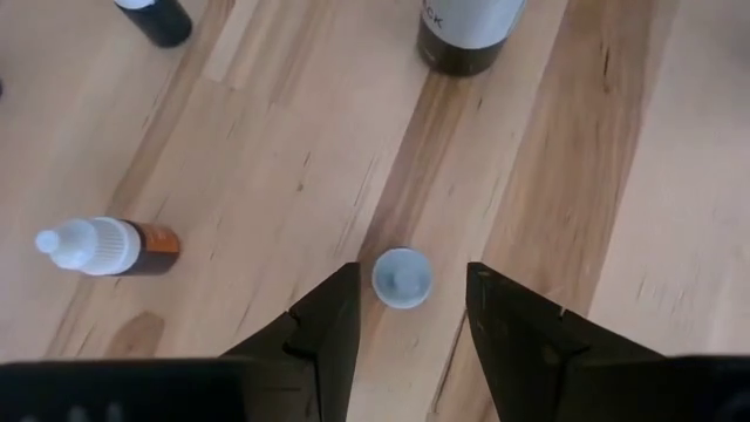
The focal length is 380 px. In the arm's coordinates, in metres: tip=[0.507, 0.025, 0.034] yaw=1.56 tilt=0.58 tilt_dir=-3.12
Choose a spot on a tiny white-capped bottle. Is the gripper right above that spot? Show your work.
Tiny white-capped bottle: at (402, 278)
Where the gripper would land: (417, 276)
Error right in the image ≈ -0.005 m
Error up in the image ≈ -0.001 m
Image right, in the arm's axes = (cos(yaw), sin(yaw)) = (cos(1.56), sin(1.56)) = (0.011, 1.000)
Image up, in the arm's axes = (-sin(yaw), cos(yaw)) = (-1.000, 0.011)
Move = error right · image right + error up · image up = -0.005 · (0.011, 1.000) + (-0.001) · (-1.000, 0.011) = (0.001, -0.005) m
Goal = tip + move = (0.507, 0.025) + (0.001, -0.005) = (0.508, 0.020) m
Length of the move = √(0.001² + (-0.005)²) = 0.005 m
Lined up (within 0.02 m)? 0.005 < 0.02, so yes
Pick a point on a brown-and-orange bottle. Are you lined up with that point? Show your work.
Brown-and-orange bottle: at (108, 249)
Where the gripper would land: (417, 276)
Error right in the image ≈ -0.091 m
Error up in the image ≈ 0.008 m
Image right, in the arm's axes = (cos(yaw), sin(yaw)) = (cos(1.56), sin(1.56)) = (0.011, 1.000)
Image up, in the arm's axes = (-sin(yaw), cos(yaw)) = (-1.000, 0.011)
Move = error right · image right + error up · image up = -0.091 · (0.011, 1.000) + 0.008 · (-1.000, 0.011) = (-0.009, -0.091) m
Goal = tip + move = (0.507, 0.025) + (-0.009, -0.091) = (0.498, -0.066) m
Length of the move = √((-0.009)² + (-0.091)²) = 0.091 m
Lined up (within 0.02 m)? 0.091 ≥ 0.02, so no
